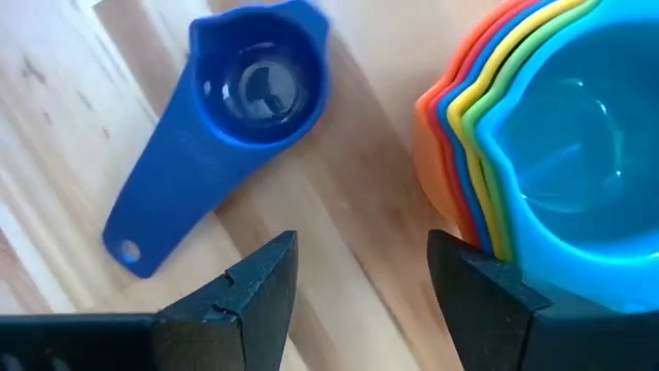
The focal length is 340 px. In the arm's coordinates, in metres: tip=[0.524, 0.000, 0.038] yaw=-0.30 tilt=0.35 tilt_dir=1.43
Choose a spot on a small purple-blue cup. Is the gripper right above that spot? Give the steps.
Small purple-blue cup: at (257, 83)
Spot straight below the gripper: (364, 227)
Offset right in the picture ≈ -0.046 m
Offset up in the picture ≈ 0.060 m
Picture right, in the arm's axes = (cos(yaw), sin(yaw)) = (cos(-0.30), sin(-0.30)) = (0.955, -0.296)
Picture up, in the arm's axes = (-sin(yaw), cos(yaw)) = (0.296, 0.955)
Move = offset right * picture right + offset up * picture up = -0.046 * (0.955, -0.296) + 0.060 * (0.296, 0.955) = (-0.026, 0.071) m
Target = tip + move = (0.524, 0.000) + (-0.026, 0.071) = (0.498, 0.071) m
Length of the move = sqrt((-0.026)^2 + 0.071^2) = 0.076 m
Lined up (within 0.02 m)? 0.076 >= 0.02, so no
